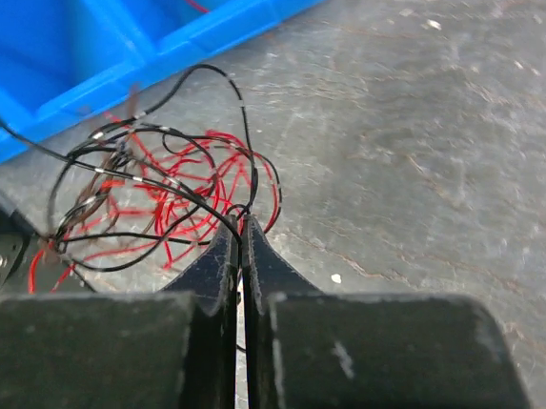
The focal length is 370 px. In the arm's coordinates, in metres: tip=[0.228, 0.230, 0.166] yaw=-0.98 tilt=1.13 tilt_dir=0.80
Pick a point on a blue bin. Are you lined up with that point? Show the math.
Blue bin: at (50, 32)
Going straight down, the gripper lands at: (323, 240)
Gap right in the picture ≈ -0.284 m
Gap up in the picture ≈ 0.237 m
Picture right, in the arm's axes = (cos(yaw), sin(yaw)) = (cos(-0.98), sin(-0.98)) = (0.557, -0.830)
Picture up, in the arm's axes = (-sin(yaw), cos(yaw)) = (0.830, 0.557)
Move = gap right * picture right + gap up * picture up = -0.284 * (0.557, -0.830) + 0.237 * (0.830, 0.557) = (0.039, 0.368) m
New position = tip + move = (0.228, 0.230) + (0.039, 0.368) = (0.267, 0.598) m
Length of the move = sqrt(0.039^2 + 0.368^2) = 0.370 m
Lined up (within 0.02 m)? 0.370 >= 0.02, so no
